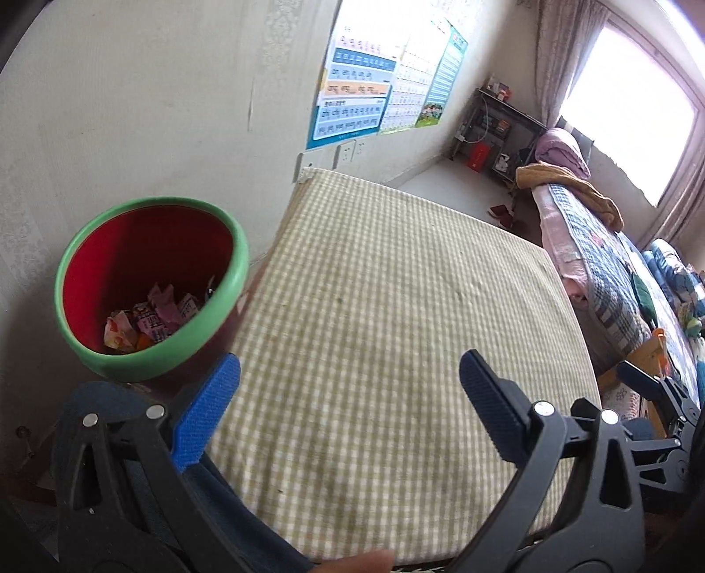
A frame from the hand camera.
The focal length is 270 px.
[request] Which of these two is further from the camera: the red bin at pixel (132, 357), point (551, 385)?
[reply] point (551, 385)
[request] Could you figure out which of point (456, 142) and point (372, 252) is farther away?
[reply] point (456, 142)
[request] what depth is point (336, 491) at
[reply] approximately 16.1 cm
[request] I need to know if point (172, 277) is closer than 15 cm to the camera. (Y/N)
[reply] N
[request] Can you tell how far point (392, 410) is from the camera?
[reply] approximately 22.1 cm
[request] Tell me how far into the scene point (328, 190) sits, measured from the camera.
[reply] approximately 42.9 cm
